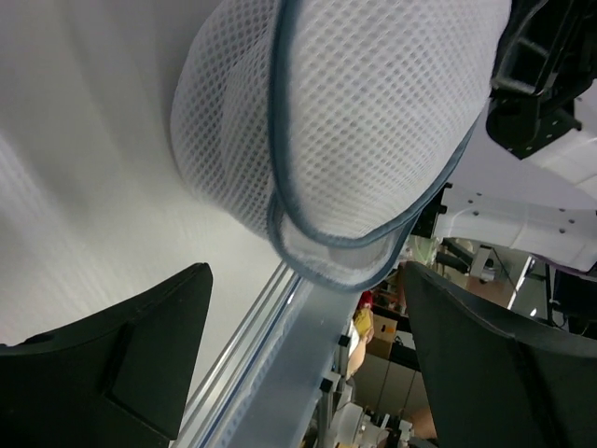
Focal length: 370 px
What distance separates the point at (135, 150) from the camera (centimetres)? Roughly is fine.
18 centimetres.
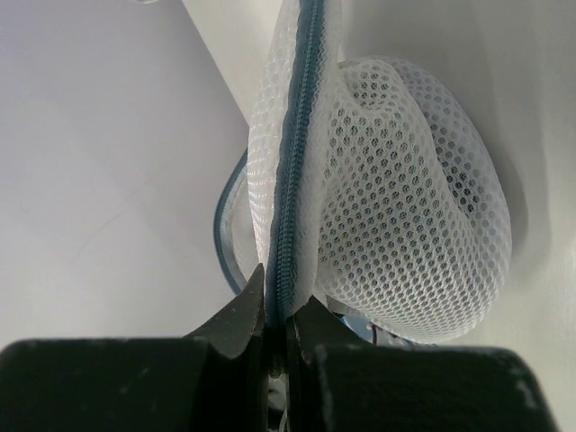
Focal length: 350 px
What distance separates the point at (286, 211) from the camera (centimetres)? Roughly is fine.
10 centimetres.
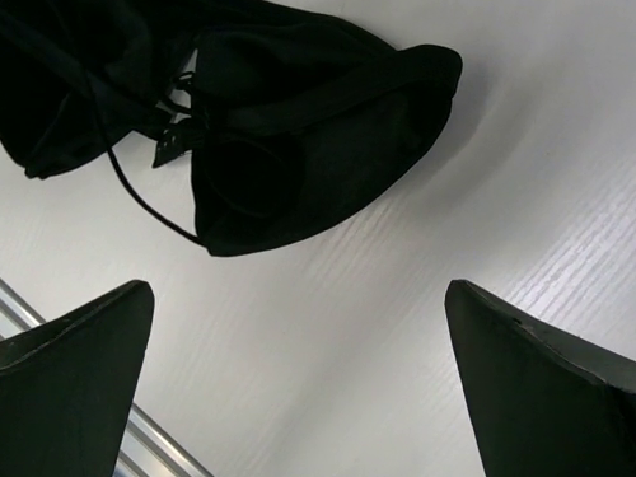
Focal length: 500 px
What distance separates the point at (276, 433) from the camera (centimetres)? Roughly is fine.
32 centimetres.
